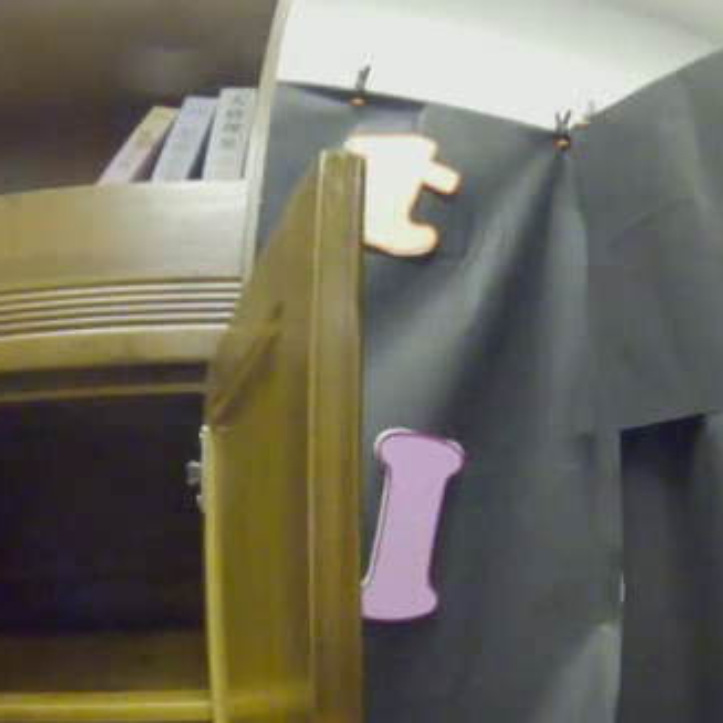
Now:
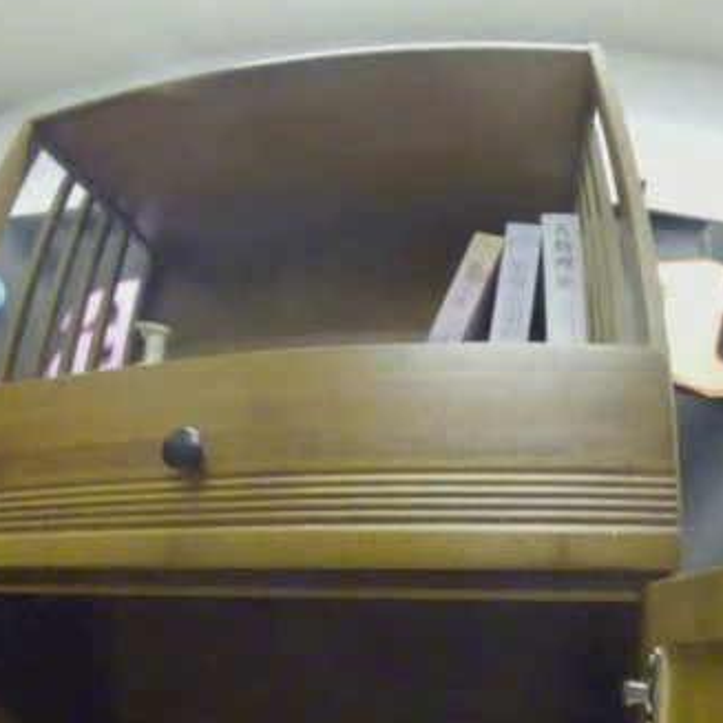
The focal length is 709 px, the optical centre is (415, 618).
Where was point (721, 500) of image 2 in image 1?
[399, 347]
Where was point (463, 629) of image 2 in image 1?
[110, 466]
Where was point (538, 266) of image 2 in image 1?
[206, 132]
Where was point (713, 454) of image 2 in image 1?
[395, 305]
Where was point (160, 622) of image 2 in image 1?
out of view
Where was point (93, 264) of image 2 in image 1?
out of view
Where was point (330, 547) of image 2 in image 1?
out of view
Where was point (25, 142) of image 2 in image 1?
out of view
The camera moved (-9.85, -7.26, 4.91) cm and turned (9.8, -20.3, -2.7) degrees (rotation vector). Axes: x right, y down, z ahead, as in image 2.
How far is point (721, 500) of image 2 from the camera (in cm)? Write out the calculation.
Match in image 1: (399, 347)
Lens distortion: too large to triangulate
Depth by eye ≈ 98.4 cm
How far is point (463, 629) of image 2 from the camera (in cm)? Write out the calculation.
Match in image 1: (110, 466)
Lens distortion: too large to triangulate
Depth by eye ≈ 69.2 cm
